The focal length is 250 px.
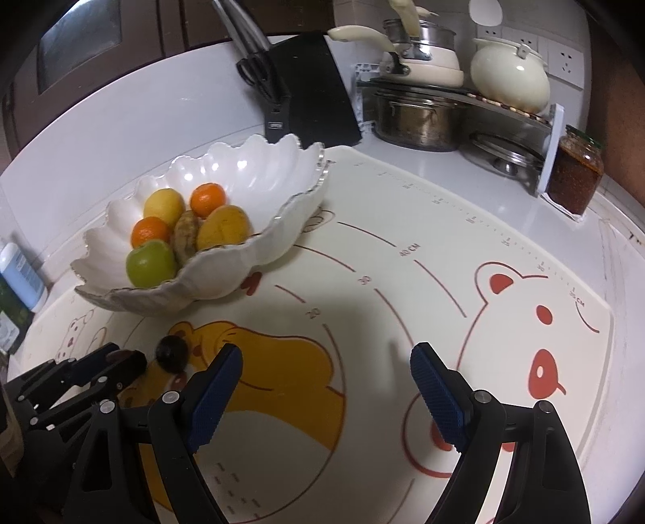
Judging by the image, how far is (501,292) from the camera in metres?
0.174

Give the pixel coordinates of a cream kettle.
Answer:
[510, 77]

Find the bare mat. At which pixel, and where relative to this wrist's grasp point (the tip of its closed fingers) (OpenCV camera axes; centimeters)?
[403, 282], offset (6.1, -3.2, 6.2)

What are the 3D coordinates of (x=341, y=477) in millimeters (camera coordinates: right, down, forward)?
(8, 107, 101)

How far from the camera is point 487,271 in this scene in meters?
0.191

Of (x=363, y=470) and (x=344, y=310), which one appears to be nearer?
(x=363, y=470)

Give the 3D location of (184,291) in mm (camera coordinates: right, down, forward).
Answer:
(-84, 8, 131)

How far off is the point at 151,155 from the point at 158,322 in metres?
0.309

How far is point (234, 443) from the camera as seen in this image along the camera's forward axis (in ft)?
0.382

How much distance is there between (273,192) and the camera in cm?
28.0

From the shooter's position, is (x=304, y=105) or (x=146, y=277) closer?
(x=146, y=277)

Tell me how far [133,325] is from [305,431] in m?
0.183

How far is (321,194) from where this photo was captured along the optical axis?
192 mm

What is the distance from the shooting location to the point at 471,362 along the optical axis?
0.456 ft

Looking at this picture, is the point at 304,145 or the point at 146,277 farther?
the point at 304,145

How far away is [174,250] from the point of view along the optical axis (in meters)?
0.199

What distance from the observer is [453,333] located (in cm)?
15.6

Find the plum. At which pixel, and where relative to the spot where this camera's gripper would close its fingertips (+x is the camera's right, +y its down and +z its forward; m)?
[171, 353], offset (-0.104, 0.014, 0.008)

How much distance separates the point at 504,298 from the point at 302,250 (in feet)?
0.609

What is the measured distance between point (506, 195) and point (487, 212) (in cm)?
10.1
